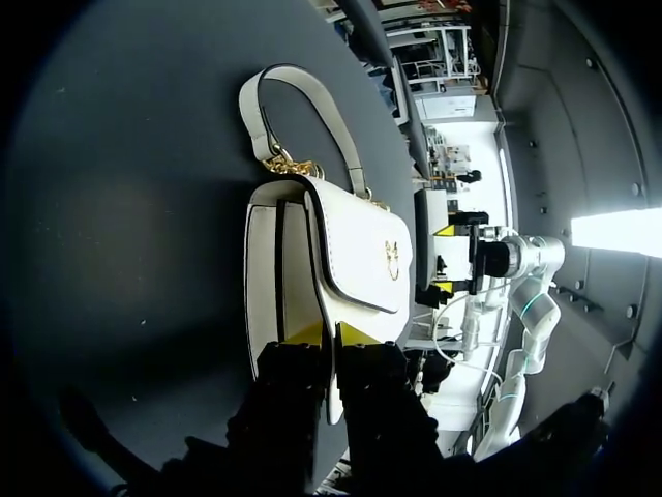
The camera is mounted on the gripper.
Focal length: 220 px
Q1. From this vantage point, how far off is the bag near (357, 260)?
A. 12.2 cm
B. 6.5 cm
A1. A

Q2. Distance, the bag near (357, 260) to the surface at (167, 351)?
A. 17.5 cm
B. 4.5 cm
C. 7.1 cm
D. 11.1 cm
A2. D

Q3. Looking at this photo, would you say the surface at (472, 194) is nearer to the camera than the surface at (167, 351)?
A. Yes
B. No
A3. B

